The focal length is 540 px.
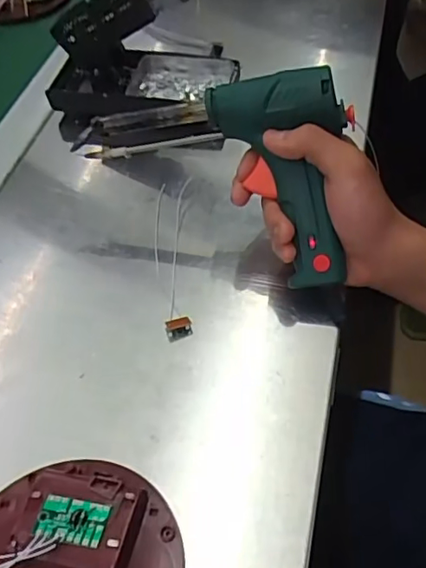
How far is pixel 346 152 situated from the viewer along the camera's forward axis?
0.336 metres

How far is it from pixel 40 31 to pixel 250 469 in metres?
0.620

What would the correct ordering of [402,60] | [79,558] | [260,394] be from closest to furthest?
[79,558], [260,394], [402,60]

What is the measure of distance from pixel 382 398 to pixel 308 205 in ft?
0.812

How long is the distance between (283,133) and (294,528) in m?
0.240

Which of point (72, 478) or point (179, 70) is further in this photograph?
point (179, 70)

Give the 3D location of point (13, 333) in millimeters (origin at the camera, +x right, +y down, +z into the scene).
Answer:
(-135, 36, 394)

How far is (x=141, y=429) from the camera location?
337 millimetres

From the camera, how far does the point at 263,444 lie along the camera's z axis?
0.321 m

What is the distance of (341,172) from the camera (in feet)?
1.088

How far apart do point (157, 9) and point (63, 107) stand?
13.4 cm

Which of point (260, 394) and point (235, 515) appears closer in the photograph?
point (235, 515)

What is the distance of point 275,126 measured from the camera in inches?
13.95

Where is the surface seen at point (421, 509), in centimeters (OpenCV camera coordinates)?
(16.4, 17.7, 39.4)

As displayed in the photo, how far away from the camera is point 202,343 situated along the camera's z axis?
1.233ft

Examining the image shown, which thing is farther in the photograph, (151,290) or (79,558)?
(151,290)

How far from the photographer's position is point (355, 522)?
405mm

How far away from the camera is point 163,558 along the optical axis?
283mm

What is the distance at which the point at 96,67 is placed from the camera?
1.758 feet

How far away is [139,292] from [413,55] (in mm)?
603

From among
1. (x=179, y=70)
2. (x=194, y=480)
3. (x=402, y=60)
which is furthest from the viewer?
(x=402, y=60)

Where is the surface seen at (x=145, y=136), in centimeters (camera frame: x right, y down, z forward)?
(-4.6, -10.5, 40.5)

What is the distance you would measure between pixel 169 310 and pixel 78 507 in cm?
14.9
